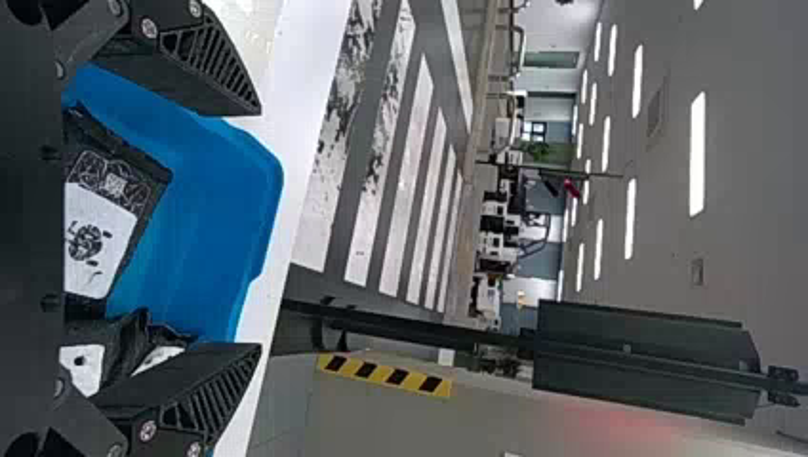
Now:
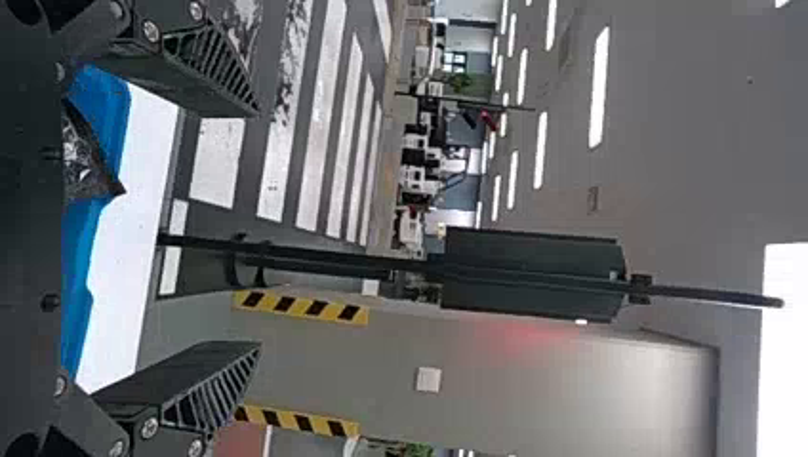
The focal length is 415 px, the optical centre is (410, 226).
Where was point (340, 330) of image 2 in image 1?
[420, 401]
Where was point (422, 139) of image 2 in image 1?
[501, 206]
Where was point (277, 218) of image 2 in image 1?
[362, 282]
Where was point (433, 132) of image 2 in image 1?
[512, 199]
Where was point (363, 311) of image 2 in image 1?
[445, 383]
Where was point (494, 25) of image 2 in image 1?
[574, 95]
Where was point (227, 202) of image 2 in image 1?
[319, 266]
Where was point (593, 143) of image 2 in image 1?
[694, 211]
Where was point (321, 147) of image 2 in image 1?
[405, 214]
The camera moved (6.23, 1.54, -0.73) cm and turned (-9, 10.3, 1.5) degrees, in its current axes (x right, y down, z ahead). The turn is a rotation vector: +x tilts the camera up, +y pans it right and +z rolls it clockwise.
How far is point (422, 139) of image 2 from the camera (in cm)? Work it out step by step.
In image 1: (501, 206)
Lens distortion: small
Corrected for the turn = (501, 206) rotated by (9, -10.3, -1.5) degrees = (424, 139)
Parallax in x = 424 - 422 = 2 px, too small to triangulate
Estimated depth ~ 921.4 cm
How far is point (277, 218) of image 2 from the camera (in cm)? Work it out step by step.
In image 1: (362, 282)
Lens distortion: small
Corrected for the turn = (362, 282) rotated by (9, -10.3, -1.5) degrees = (285, 219)
Parallax in x = 285 - 277 = 8 px, too small to triangulate
Estimated depth ~ 290.5 cm
